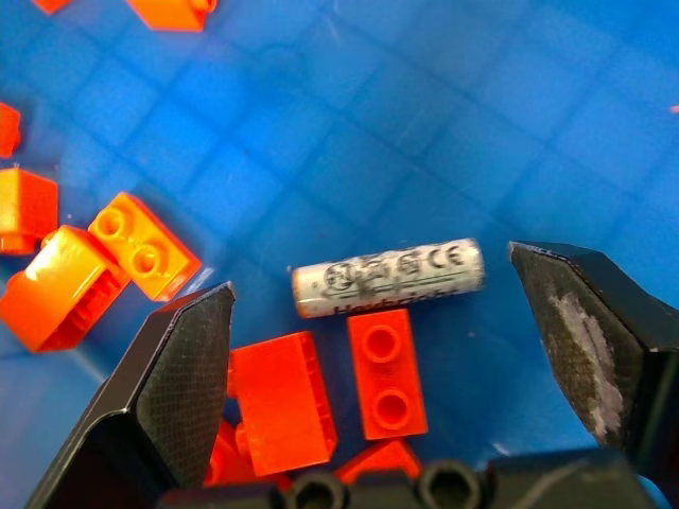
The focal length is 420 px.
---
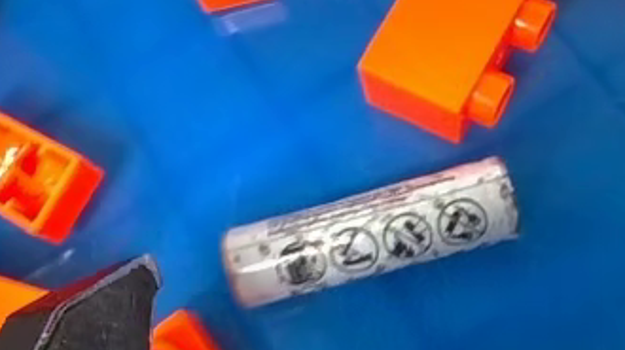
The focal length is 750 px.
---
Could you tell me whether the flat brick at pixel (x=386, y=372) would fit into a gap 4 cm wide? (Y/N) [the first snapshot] Y
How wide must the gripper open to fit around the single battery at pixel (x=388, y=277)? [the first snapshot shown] approx. 1.5 cm
